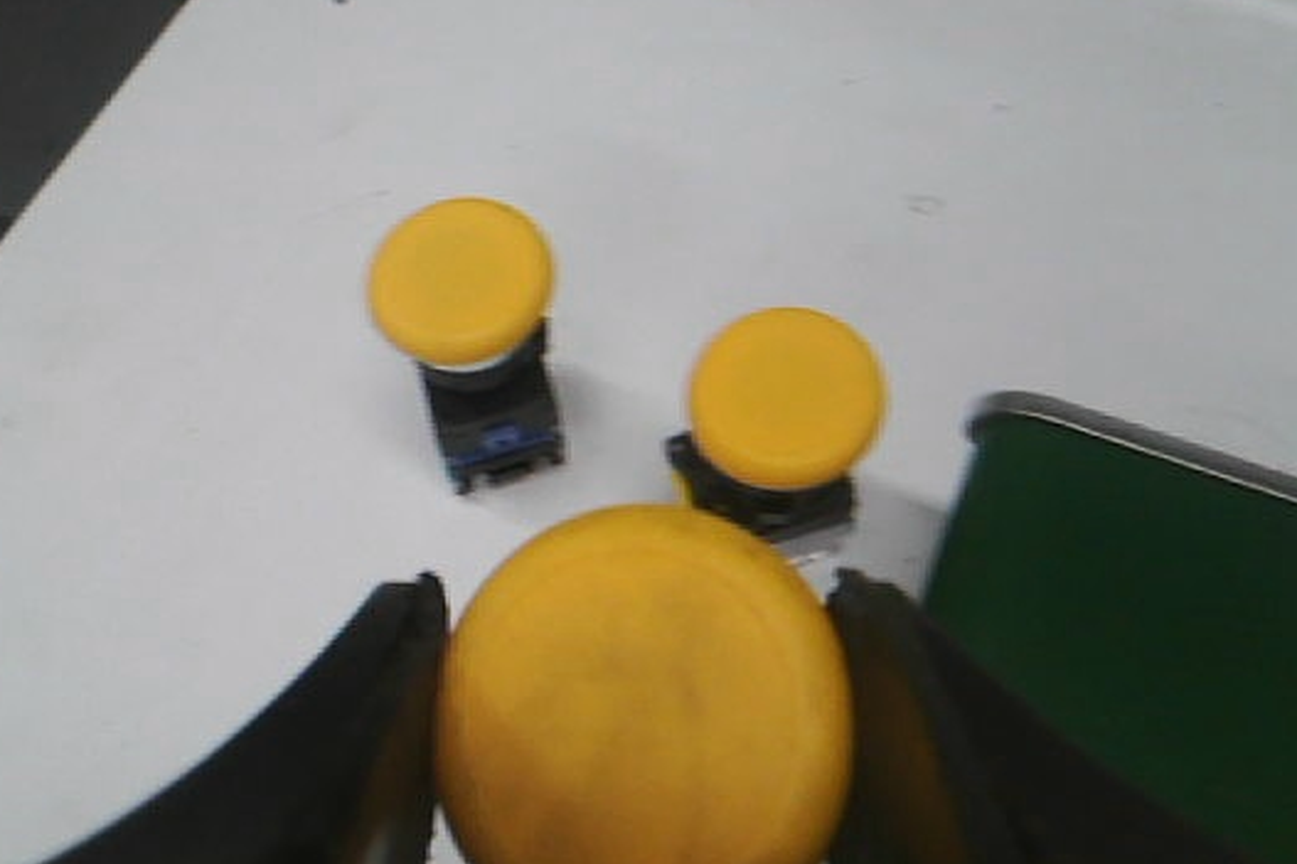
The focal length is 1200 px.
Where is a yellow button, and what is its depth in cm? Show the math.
Location: (646, 697)
Endpoints: (436, 732), (850, 732)
Size in the image = 850 - 436 = 414 px
Real size ≈ 3.6 cm
Depth = focal length · real size / size in the image = 1200 · 3.6 / 414 = 10.4 cm
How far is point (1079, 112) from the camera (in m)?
0.35
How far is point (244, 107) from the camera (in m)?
0.36
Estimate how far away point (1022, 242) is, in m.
0.33
